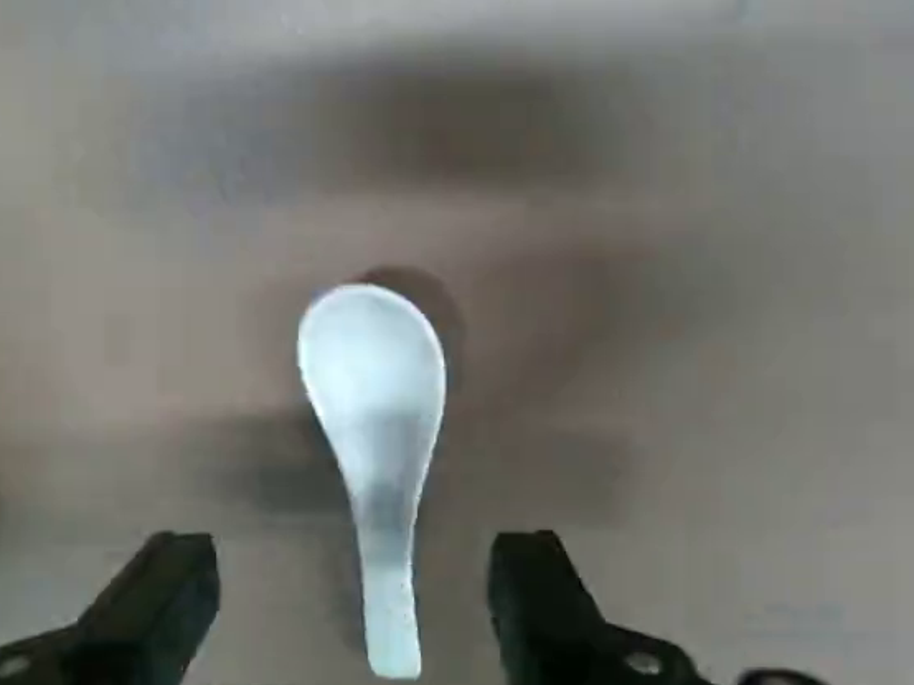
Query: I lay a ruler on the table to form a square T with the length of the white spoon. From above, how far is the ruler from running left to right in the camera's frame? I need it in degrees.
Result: around 9°
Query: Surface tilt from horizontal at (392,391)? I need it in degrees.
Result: around 3°
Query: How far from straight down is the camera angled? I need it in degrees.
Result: around 25°
